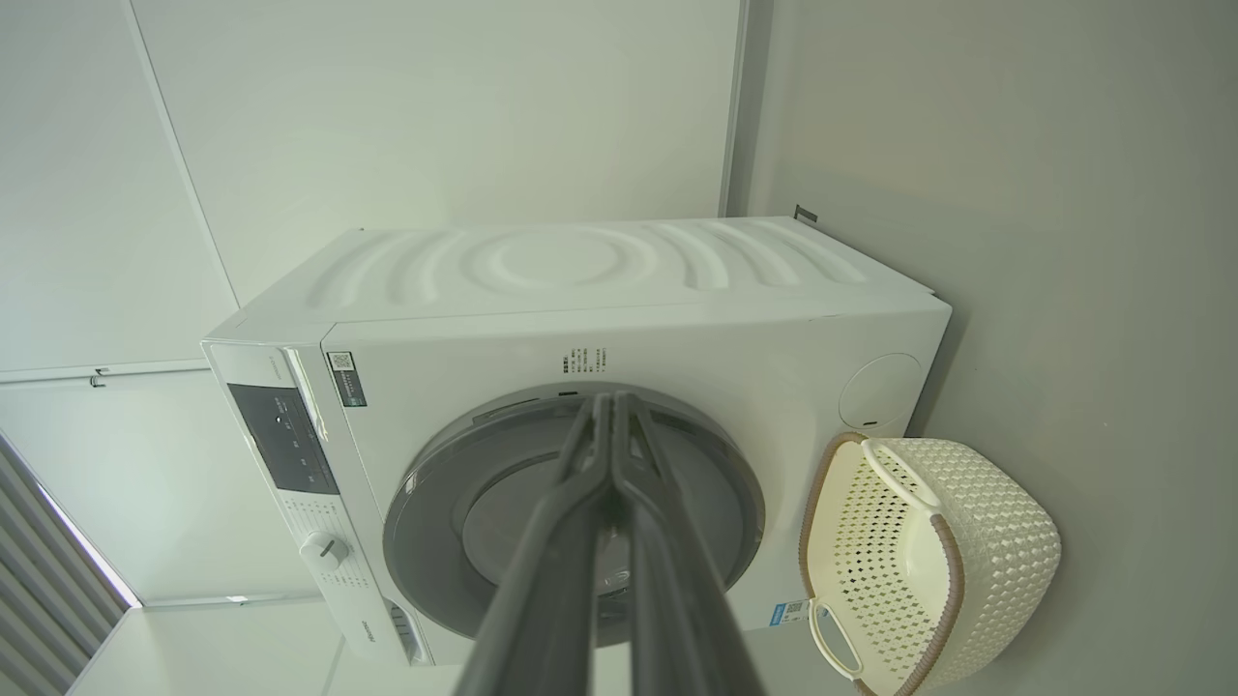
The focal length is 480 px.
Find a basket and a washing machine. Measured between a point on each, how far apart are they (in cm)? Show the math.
Basket: at (969, 581), depth ~ 39.6 cm
Washing machine: at (410, 363), depth ~ 46.1 cm
Difference in the image plane ~ 53.5 cm
Depth difference = 46.1 - 39.6 = 6.5 cm
Straight-line distance = sqrt(difference in the image plane**2 + depth difference**2) = sqrt(53.5**2 + 6.5**2) = 53.9 cm
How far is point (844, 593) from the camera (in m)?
0.638
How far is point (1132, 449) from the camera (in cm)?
37.3
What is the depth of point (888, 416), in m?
0.583
